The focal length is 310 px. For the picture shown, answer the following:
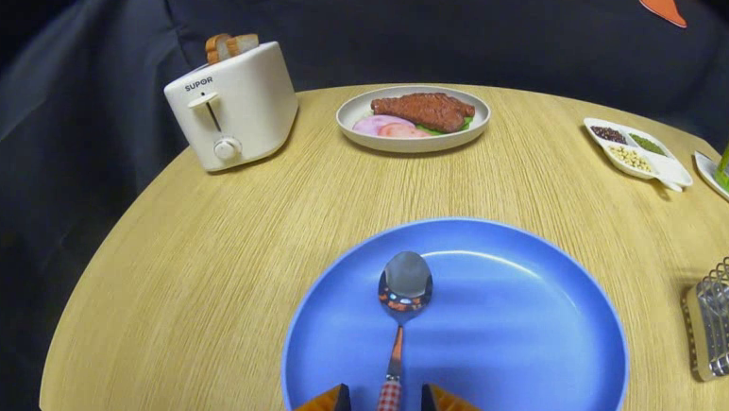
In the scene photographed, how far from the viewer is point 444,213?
0.884 ft

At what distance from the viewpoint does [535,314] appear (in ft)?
0.55

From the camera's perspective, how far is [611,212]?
23.9 centimetres

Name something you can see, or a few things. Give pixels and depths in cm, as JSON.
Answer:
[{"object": "spoon", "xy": [393, 358], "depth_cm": 14.8}, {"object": "plate", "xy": [530, 339], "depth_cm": 15.5}, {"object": "toaster", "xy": [232, 103], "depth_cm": 32.9}]

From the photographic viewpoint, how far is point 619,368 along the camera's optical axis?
104 millimetres

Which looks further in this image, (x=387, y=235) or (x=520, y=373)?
(x=387, y=235)

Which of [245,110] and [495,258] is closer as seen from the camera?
[495,258]

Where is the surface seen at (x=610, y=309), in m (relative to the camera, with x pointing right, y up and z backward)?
(0.150, -0.064, -0.134)

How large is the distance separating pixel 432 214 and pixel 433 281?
0.274 ft

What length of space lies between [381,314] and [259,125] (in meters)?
0.30

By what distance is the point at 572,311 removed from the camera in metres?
0.16

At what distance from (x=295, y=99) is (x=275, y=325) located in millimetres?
451

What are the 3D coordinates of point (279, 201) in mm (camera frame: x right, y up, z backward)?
(-90, 7, -323)

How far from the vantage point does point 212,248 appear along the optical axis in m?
0.28

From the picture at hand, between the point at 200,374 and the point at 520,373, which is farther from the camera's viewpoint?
the point at 200,374

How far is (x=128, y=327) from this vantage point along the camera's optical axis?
0.22 m

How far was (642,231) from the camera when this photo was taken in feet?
0.69

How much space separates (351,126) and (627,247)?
368 mm
